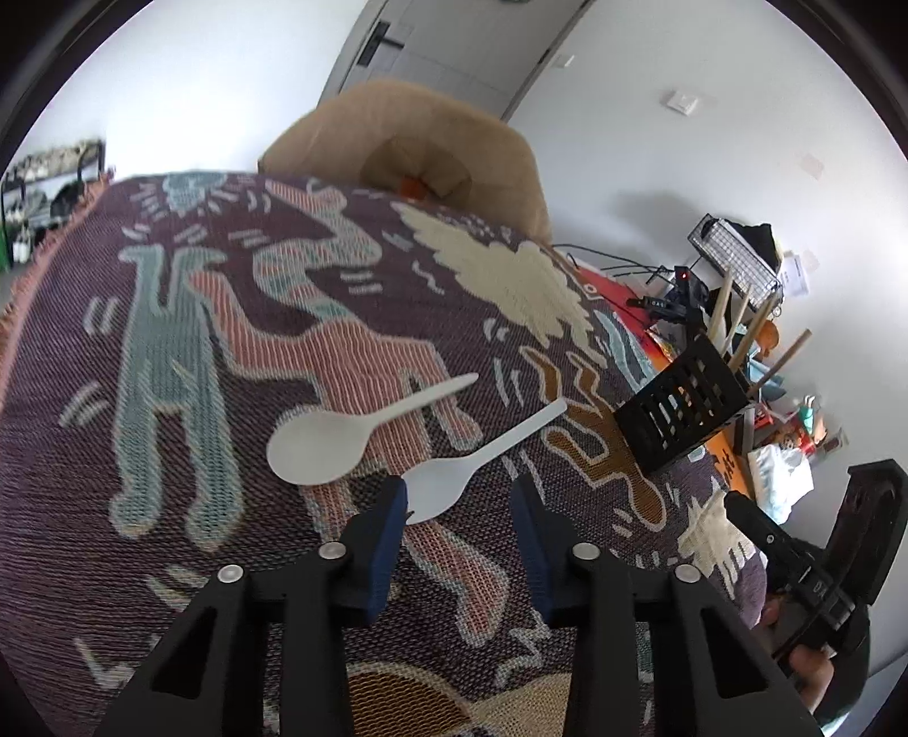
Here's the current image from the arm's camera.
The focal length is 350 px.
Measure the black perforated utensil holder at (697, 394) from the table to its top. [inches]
4.5
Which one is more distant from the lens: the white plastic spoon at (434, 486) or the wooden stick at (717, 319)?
wooden stick
